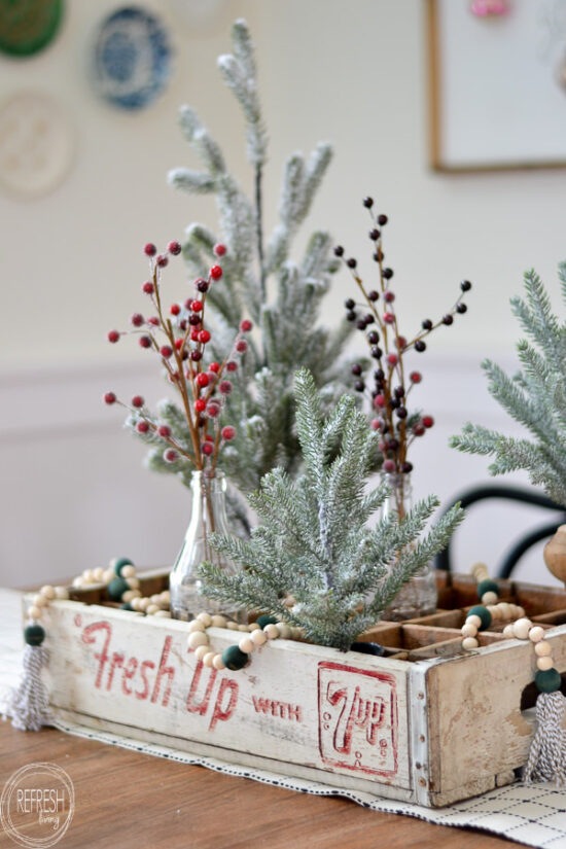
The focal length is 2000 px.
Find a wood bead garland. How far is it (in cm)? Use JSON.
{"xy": [244, 644], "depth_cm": 171.6}
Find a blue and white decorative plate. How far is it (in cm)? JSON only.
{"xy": [132, 58], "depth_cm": 371.0}
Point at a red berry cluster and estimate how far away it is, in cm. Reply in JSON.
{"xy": [390, 354], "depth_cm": 190.0}
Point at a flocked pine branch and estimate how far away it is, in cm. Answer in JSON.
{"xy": [259, 280], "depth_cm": 221.6}
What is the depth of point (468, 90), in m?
3.345
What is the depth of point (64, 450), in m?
3.680
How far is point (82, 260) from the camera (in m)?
3.675
